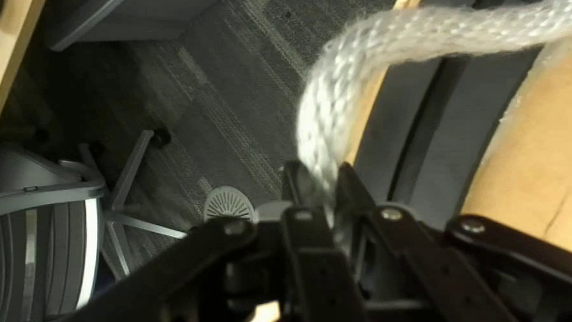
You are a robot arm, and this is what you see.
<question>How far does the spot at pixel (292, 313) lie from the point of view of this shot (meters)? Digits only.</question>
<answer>0.1</answer>
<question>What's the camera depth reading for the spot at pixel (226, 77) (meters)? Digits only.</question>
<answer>1.6</answer>
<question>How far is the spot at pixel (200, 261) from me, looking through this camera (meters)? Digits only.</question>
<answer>0.1</answer>
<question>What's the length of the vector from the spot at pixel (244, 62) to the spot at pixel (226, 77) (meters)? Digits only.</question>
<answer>0.1</answer>
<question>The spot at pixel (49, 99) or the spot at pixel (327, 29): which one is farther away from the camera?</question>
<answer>spot at pixel (49, 99)</answer>
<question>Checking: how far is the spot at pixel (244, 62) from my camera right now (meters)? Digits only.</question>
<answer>1.6</answer>
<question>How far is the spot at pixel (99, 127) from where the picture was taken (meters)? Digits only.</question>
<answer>1.9</answer>
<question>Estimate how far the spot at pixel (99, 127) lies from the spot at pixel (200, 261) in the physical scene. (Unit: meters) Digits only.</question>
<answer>2.0</answer>
